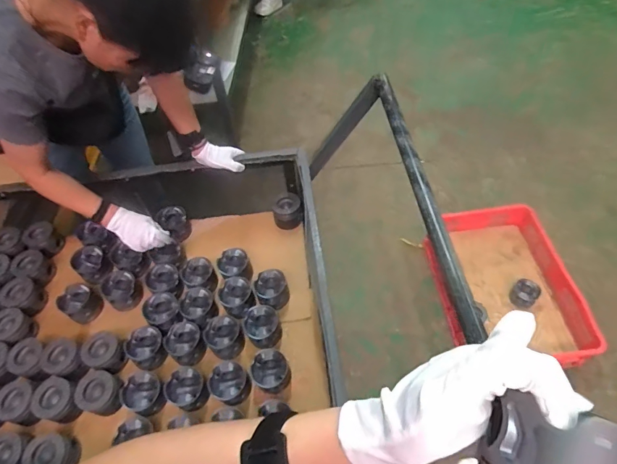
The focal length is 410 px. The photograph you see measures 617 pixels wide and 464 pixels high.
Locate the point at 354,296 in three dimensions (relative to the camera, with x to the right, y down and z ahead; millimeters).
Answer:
(163, 227, 1459)

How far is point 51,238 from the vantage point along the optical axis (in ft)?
3.94

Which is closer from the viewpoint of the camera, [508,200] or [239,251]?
[239,251]

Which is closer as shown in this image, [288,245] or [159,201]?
[288,245]

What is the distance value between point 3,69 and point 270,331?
0.74 meters

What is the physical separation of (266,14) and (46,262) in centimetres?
206.8

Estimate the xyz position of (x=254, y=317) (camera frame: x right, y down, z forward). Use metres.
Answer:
(-0.136, 0.216, 1.037)

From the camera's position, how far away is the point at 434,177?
1.76 m

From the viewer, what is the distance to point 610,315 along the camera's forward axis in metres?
1.49

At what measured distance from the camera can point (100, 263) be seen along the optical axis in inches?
47.04

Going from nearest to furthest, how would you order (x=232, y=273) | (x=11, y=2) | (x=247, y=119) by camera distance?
(x=11, y=2)
(x=232, y=273)
(x=247, y=119)

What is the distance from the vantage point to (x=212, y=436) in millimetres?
324

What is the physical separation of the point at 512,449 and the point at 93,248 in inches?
47.61

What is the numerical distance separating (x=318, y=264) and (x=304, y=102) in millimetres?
1707

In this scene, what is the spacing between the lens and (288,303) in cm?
111.2

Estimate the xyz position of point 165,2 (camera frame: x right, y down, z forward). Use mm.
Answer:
(-239, -383, 688)

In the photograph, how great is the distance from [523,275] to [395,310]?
497mm

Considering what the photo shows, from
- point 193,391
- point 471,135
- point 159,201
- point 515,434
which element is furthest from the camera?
point 471,135

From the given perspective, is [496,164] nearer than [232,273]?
No

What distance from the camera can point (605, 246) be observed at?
1.58 m

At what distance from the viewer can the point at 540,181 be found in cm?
174.5

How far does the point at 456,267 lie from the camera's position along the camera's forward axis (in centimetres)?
65.9

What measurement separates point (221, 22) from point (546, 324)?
1779 mm
